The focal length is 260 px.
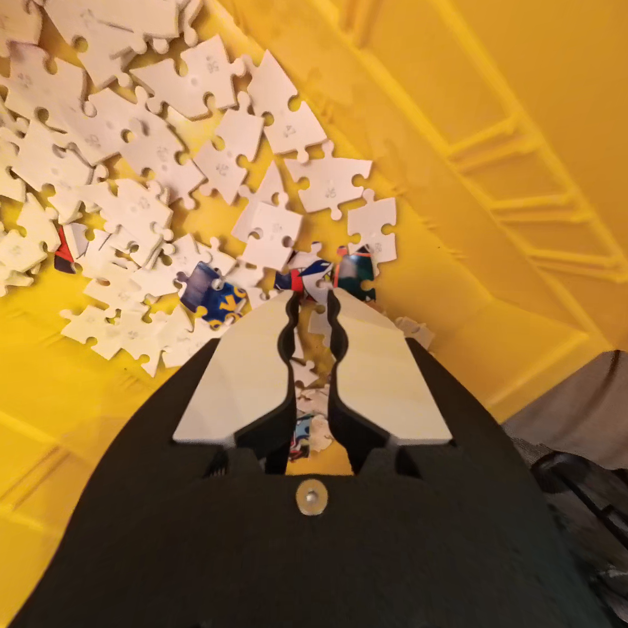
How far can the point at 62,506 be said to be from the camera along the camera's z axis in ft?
0.362

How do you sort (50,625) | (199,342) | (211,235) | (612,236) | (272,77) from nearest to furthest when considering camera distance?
(50,625) → (612,236) → (272,77) → (211,235) → (199,342)

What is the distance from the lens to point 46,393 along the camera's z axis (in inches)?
5.18

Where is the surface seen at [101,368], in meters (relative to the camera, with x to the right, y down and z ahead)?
(-0.127, 0.032, 0.157)

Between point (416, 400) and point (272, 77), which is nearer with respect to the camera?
point (416, 400)

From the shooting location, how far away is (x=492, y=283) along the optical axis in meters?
0.135

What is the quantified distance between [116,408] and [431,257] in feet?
0.634

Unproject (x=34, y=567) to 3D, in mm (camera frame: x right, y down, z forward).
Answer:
(-102, 92, 96)

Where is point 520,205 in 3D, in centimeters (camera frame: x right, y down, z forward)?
(6.1, -3.2, 7.8)

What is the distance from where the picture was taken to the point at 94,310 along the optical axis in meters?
0.146

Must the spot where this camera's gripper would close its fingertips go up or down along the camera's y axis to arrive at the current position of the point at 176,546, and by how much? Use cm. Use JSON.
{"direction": "down", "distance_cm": 4.8}

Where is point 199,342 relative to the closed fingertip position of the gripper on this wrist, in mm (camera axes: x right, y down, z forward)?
(-68, 27, 12)

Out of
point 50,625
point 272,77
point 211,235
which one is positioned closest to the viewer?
point 50,625

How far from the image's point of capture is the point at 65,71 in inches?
4.29

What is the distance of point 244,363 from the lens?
83 millimetres

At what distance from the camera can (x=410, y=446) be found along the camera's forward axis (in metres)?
0.061

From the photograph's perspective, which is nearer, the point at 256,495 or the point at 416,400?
the point at 256,495

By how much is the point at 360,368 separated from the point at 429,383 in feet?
0.065

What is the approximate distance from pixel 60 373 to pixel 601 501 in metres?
2.063

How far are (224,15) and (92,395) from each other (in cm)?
18.9

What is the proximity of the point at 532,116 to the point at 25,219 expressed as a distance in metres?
0.201

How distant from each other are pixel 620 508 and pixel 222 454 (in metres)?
2.126

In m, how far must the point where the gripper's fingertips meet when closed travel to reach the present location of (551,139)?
0.104

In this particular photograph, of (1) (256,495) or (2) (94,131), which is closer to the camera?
(1) (256,495)

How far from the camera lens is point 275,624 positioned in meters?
0.036

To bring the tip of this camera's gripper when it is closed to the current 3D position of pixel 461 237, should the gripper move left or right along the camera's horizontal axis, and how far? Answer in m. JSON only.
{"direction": "right", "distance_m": 0.066}

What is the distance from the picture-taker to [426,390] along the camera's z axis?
75 mm
